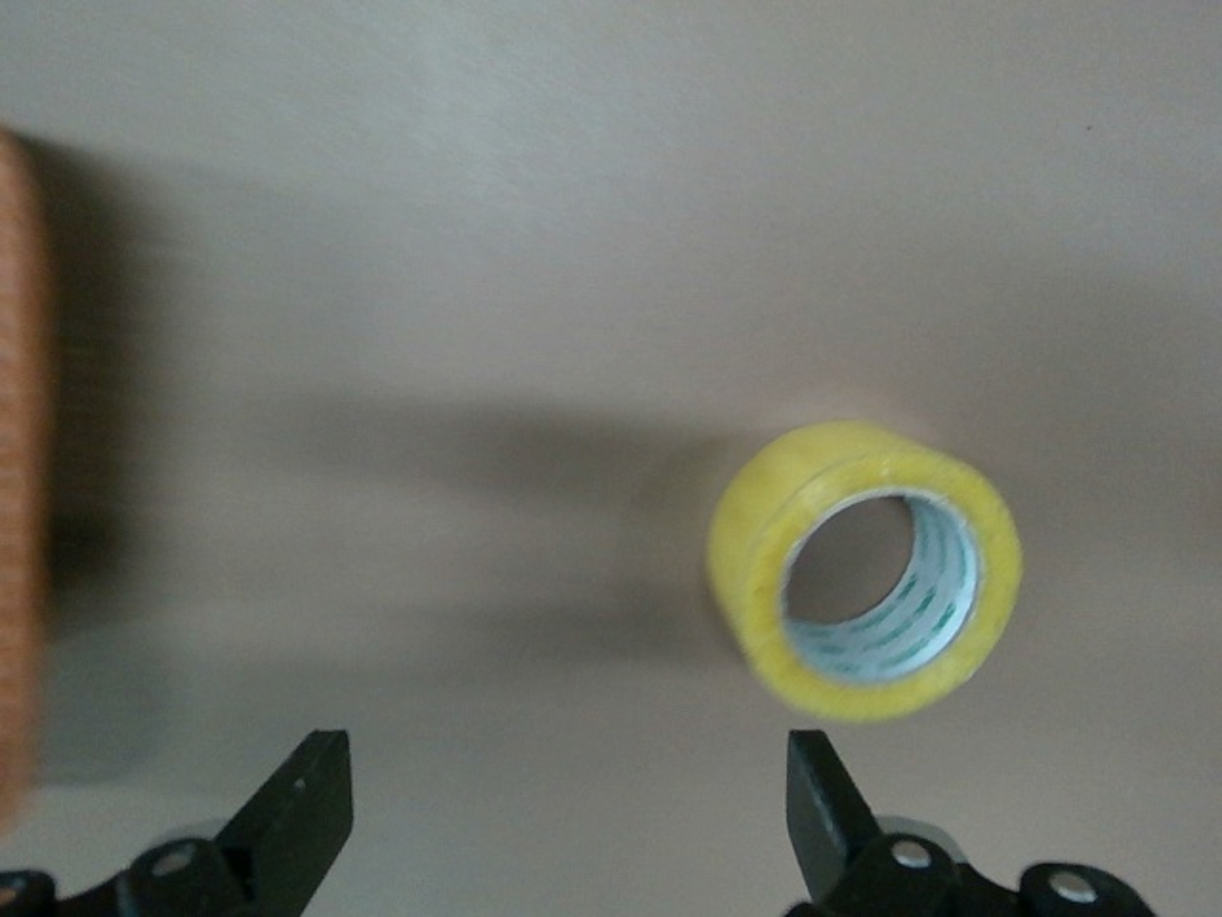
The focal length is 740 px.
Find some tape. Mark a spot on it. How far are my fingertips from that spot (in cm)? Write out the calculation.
Where the fingertips would meet: at (570, 746), depth ~ 16.4 cm
Tape: at (863, 570), depth ~ 32.2 cm
Forward = object depth - fingertip depth = 32.2 - 16.4 = 15.8 cm
Right of the fingertips ~ 11.8 cm
Down from the fingertips ~ -1.7 cm
Distance = sqrt(forward**2 + right**2 + down**2) = sqrt(15.8**2 + 11.8**2 + (-1.7)**2) = 19.8 cm
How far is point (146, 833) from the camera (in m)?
0.306
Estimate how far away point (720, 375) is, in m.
0.289
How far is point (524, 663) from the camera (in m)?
0.311
